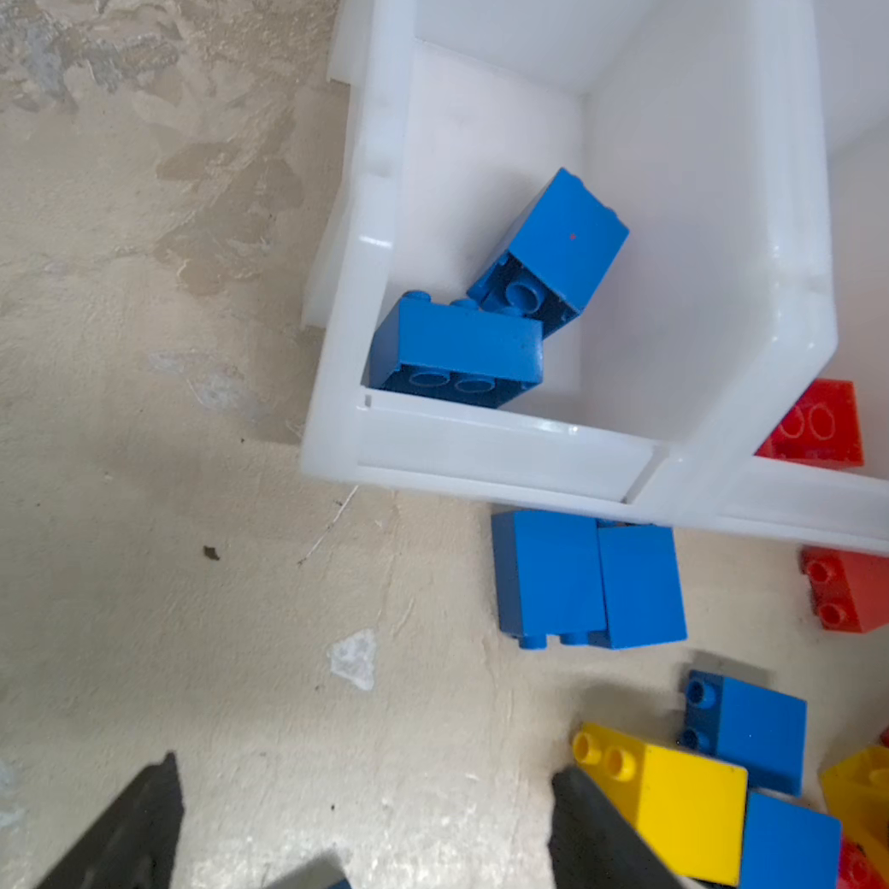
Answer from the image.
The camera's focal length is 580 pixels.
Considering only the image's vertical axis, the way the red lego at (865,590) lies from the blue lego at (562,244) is down.
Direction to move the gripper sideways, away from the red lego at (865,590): left.
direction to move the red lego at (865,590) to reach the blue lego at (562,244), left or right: left
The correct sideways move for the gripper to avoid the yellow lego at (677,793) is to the left.
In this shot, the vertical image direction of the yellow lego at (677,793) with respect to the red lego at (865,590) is down.
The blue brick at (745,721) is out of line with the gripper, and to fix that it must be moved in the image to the left.
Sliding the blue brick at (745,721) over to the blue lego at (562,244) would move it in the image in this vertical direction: up.
